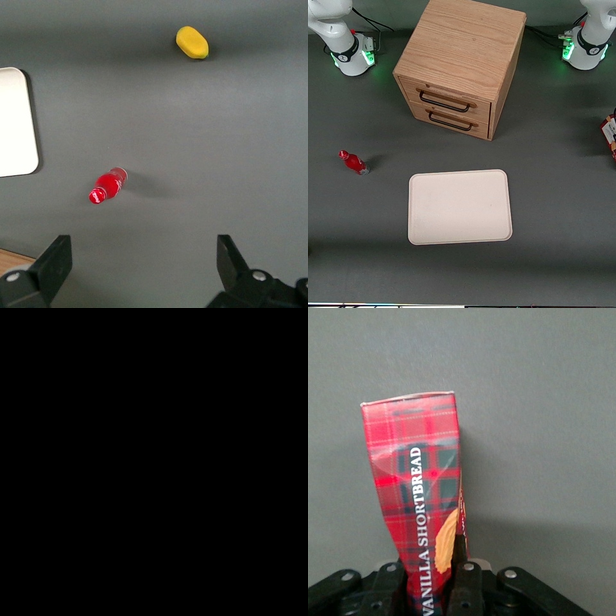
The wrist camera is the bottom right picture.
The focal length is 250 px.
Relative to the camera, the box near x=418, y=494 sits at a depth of 111 mm.
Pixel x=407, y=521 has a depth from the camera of 112 mm.
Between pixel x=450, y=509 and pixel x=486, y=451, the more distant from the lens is pixel x=486, y=451.
